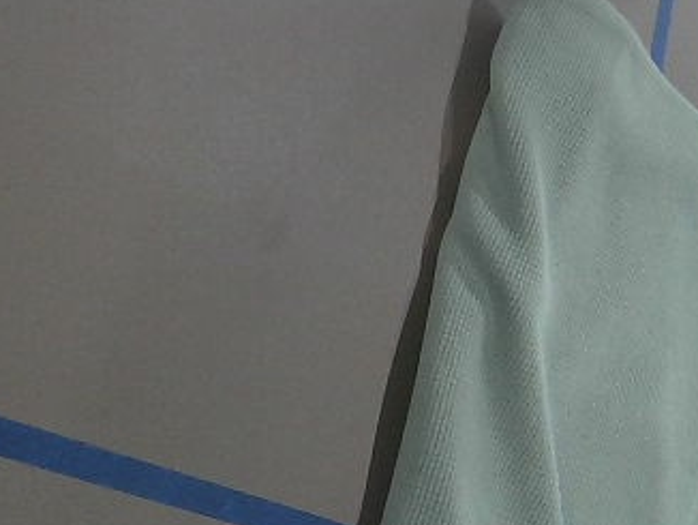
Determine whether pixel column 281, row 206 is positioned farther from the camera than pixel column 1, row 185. yes
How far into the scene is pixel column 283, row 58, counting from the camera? That's 336 millimeters.
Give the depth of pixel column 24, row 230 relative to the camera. It's roughly 275 millimeters from the lens.
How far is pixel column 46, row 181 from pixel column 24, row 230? Around 16 millimeters.
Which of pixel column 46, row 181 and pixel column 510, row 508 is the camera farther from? It's pixel column 510, row 508.
